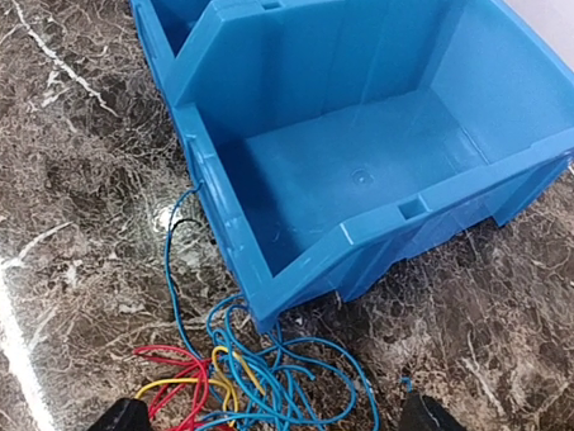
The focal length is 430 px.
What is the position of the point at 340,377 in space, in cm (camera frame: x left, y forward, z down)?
(-3.2, 24.3, 9.5)

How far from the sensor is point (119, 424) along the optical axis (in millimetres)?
81

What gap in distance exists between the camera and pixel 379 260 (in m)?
0.20

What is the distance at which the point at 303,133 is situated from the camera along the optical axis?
0.32 m

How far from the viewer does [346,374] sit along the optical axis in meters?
0.24

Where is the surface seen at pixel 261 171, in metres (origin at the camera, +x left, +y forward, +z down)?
(0.018, 0.302, -0.030)

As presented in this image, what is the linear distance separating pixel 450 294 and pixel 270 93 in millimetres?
180

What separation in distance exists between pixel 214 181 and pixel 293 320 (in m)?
0.10

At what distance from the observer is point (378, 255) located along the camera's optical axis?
198 mm

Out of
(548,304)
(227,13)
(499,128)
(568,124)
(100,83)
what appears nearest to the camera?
(227,13)

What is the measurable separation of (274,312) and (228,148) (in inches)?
5.85

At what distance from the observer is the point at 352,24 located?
0.26m

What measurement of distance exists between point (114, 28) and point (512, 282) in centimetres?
40.8

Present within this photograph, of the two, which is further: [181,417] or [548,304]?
[548,304]

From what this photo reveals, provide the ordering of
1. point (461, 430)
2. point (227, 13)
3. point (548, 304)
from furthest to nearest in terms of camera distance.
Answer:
point (548, 304) > point (227, 13) > point (461, 430)

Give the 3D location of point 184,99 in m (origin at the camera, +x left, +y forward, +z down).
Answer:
(0.062, 0.252, -0.070)

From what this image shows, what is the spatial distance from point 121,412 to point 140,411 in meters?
0.01

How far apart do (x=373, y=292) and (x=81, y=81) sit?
0.29 meters

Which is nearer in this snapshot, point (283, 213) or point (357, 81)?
point (283, 213)

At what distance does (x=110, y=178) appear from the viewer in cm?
29.1

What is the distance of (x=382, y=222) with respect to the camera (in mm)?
166

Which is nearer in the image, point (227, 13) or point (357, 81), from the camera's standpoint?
point (227, 13)

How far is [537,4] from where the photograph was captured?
17.16 inches
